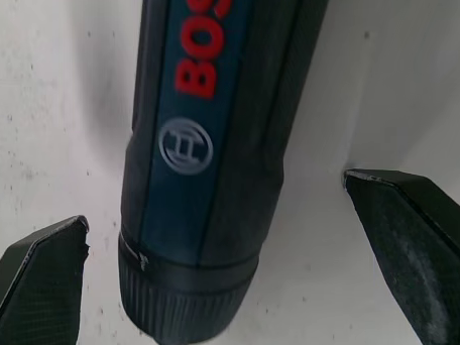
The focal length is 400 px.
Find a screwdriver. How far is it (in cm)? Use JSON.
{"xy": [236, 1], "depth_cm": 6.4}
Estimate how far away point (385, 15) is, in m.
0.079
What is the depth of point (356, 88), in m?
0.088
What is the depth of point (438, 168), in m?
0.088
